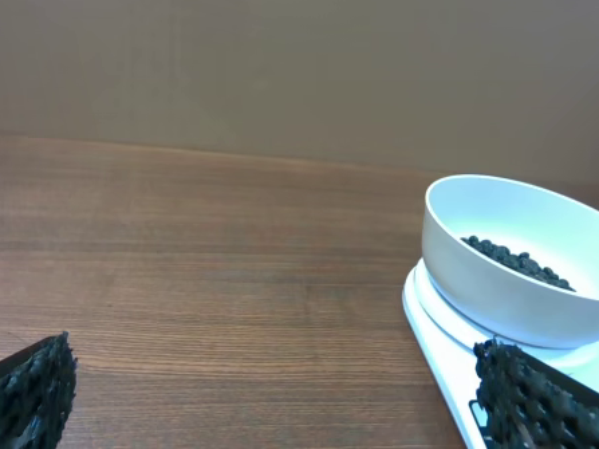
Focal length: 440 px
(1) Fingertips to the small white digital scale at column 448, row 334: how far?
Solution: 261 millimetres.
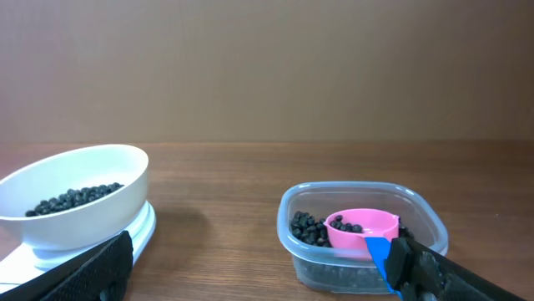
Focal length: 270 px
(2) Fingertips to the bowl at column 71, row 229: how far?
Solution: 262 millimetres.
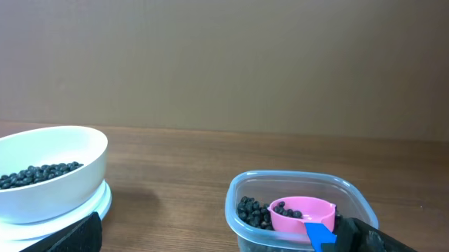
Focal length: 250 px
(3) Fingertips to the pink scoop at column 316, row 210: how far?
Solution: 254 millimetres.
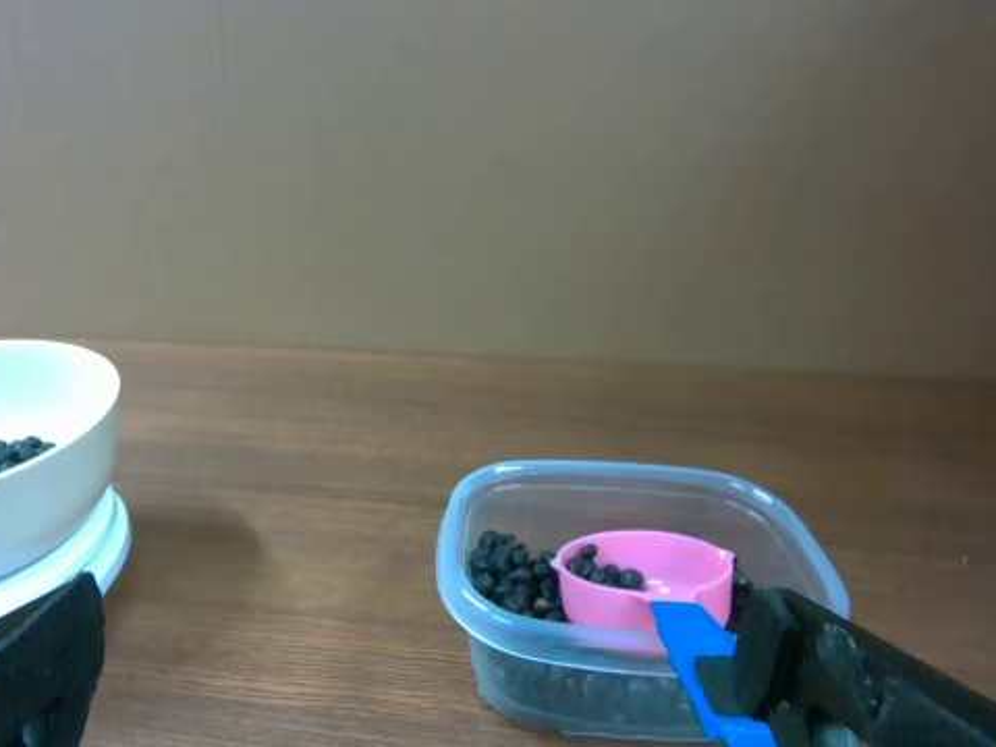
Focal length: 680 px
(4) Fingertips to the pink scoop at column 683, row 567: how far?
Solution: 254 millimetres.
